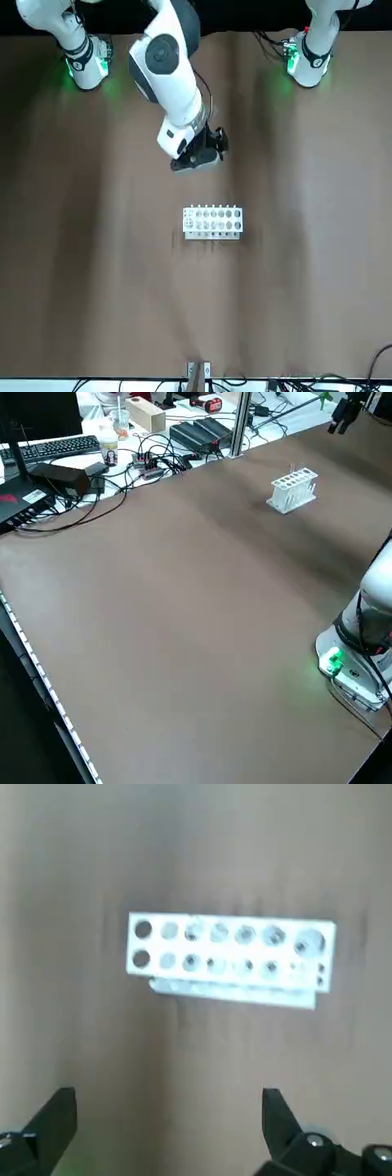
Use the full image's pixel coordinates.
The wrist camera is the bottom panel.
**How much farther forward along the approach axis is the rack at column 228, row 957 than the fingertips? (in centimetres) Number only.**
19

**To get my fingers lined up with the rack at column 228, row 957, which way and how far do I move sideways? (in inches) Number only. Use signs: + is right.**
+2

